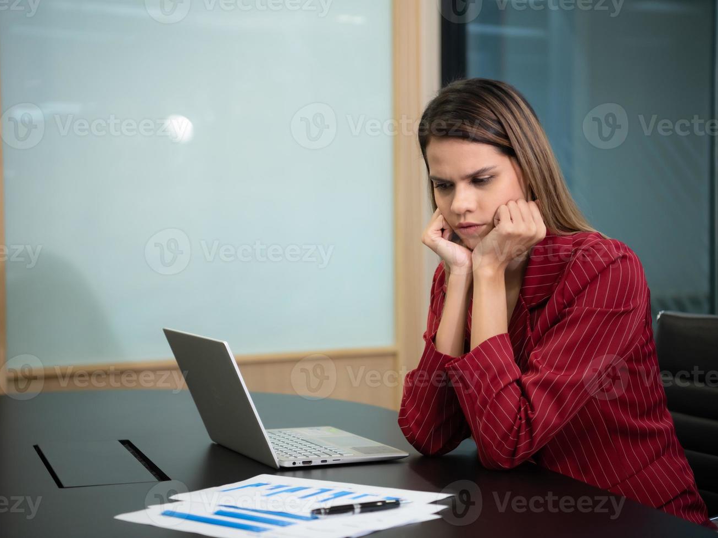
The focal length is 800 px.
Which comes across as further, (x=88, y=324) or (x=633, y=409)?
(x=88, y=324)

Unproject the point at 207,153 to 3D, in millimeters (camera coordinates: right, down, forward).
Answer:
(-664, -508, 3504)

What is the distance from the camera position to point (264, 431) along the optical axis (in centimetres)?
134

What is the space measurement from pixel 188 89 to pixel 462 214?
2.21 meters

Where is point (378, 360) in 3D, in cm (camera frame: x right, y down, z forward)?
(10, 44, 388)

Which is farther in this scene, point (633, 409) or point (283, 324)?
point (283, 324)

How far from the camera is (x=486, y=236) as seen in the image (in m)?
1.57

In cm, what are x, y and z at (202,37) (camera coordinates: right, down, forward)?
(-68, -101, 349)

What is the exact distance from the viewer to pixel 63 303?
325 centimetres

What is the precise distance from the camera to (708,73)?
2.92 meters

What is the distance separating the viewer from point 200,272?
350 cm

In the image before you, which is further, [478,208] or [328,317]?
[328,317]

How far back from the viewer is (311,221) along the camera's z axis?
147 inches

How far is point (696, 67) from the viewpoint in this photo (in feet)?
9.70

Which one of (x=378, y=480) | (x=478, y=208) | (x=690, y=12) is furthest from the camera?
(x=690, y=12)

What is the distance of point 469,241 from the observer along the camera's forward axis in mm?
1633

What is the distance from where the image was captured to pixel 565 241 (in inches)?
60.7

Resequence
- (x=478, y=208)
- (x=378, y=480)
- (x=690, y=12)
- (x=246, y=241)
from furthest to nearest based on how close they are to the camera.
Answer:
1. (x=246, y=241)
2. (x=690, y=12)
3. (x=478, y=208)
4. (x=378, y=480)

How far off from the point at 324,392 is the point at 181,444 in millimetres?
2145

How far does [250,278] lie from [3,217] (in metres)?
1.05

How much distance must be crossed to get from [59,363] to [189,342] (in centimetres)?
198

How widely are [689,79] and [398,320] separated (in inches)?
66.5

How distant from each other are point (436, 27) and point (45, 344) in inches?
92.4
